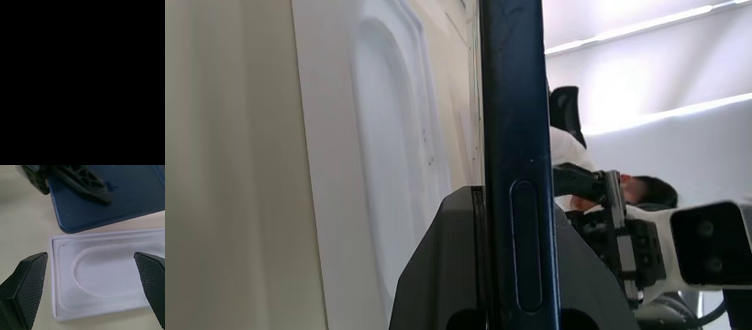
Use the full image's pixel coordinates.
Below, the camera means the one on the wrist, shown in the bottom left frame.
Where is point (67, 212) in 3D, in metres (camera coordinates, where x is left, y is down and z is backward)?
(0.014, -0.032, -0.123)

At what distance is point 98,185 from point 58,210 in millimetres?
46

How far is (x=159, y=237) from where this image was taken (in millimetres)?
215

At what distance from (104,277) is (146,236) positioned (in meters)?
0.10

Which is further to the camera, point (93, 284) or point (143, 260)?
point (93, 284)

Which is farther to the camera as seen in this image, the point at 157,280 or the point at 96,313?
the point at 96,313

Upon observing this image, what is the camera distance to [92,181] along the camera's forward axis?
0.13m

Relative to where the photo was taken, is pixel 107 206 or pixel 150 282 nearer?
pixel 150 282

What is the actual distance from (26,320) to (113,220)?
105 mm

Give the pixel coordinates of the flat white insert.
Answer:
[108, 274]

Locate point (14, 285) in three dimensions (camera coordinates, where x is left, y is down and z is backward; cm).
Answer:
(3.0, 1.7, -6.0)

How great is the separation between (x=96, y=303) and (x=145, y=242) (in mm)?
121

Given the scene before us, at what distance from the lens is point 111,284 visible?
0.531 ft

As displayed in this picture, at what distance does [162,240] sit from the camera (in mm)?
213

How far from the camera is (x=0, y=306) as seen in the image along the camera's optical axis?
53 millimetres

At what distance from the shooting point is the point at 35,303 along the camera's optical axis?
0.07 meters

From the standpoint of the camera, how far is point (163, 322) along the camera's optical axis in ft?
0.22

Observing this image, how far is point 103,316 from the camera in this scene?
141mm
